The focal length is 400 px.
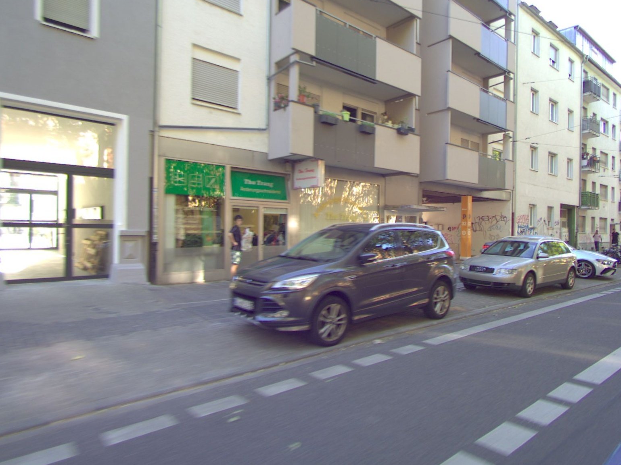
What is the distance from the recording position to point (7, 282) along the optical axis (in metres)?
8.60

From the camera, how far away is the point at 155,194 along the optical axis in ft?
32.9

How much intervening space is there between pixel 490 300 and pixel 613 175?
3413cm

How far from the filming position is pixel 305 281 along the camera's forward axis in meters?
5.42

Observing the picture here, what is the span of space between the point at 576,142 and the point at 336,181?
912 inches

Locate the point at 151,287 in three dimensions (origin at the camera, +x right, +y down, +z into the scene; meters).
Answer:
(-3.62, 1.20, 9.29)

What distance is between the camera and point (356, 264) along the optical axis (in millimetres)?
5874

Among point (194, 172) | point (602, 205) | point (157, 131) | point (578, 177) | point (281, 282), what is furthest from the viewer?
point (602, 205)

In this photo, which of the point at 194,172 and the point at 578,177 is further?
the point at 578,177

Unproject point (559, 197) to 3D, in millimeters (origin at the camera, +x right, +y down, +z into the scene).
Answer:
(16604, -2241, 26109)

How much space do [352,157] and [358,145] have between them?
0.51 m

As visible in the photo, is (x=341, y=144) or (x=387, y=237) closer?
(x=387, y=237)

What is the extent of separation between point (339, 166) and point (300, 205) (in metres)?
2.12

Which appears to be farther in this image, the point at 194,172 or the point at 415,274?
the point at 194,172

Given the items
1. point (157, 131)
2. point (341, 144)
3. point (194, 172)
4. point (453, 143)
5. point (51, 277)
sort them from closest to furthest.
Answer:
1. point (51, 277)
2. point (157, 131)
3. point (194, 172)
4. point (341, 144)
5. point (453, 143)

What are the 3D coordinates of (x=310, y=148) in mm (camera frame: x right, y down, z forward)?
(5, -2294, 11355)

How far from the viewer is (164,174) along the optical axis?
408 inches

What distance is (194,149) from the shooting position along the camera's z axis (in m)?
10.8

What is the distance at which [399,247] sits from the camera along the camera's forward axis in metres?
6.61

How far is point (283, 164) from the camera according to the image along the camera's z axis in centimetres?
1258

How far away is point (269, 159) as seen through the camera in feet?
40.3

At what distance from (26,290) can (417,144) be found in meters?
12.2

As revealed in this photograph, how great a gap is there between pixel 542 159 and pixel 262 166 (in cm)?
2013
